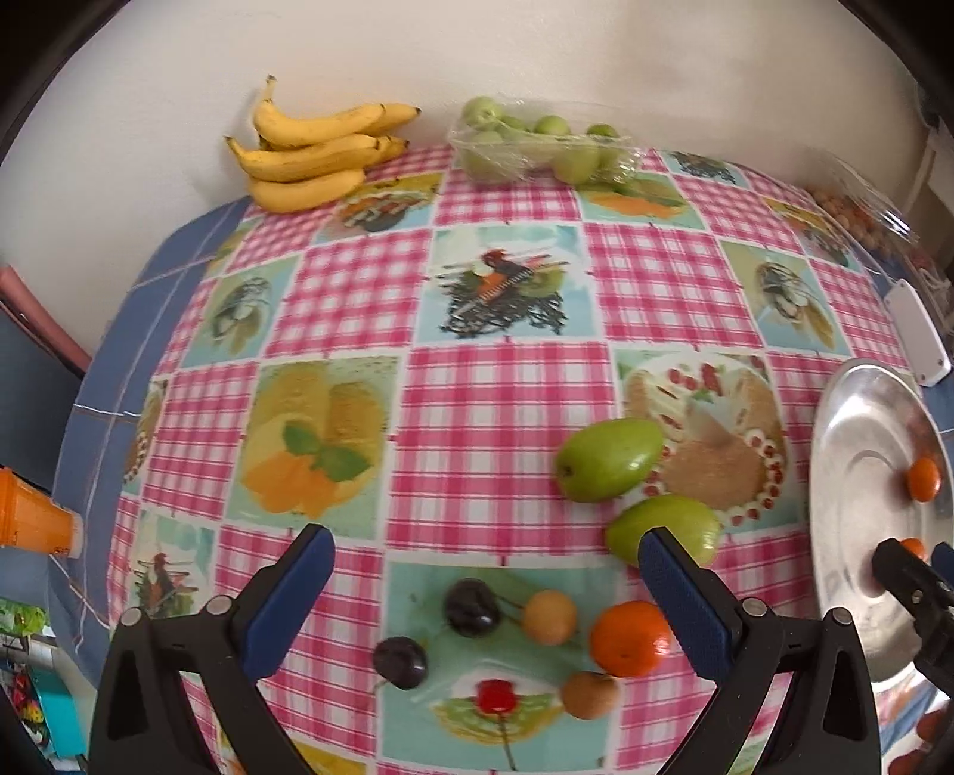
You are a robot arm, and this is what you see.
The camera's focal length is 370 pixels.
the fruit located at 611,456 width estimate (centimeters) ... 3
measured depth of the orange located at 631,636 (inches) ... 5
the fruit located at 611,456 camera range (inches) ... 6
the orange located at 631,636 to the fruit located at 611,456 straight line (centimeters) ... 8
